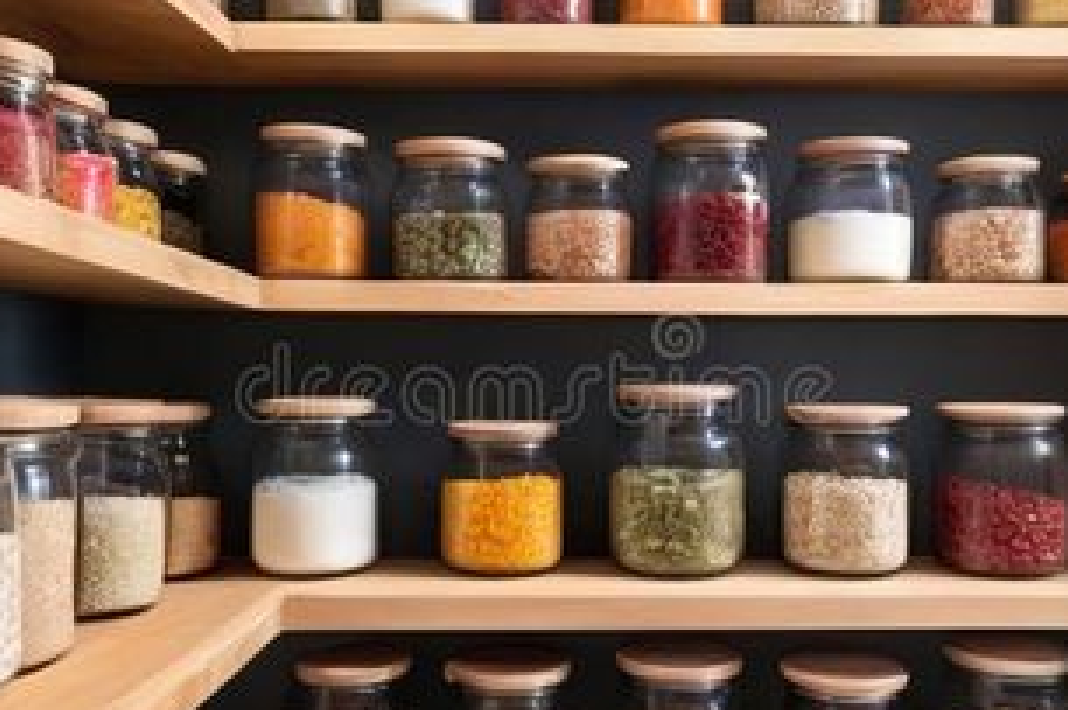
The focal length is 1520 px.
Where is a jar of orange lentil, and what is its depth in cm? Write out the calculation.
Pixel: (502, 498)
Edges: (502, 424), (502, 575)
Size in pixels = 575 - 424 = 151 px
Real size ~ 10.8 cm
Depth = focal length * real size / size in pixels = 1520 * 10.8 / 151 = 108.7 cm
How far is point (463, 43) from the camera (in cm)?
107.3
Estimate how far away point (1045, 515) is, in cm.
108.2
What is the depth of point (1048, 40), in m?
1.079
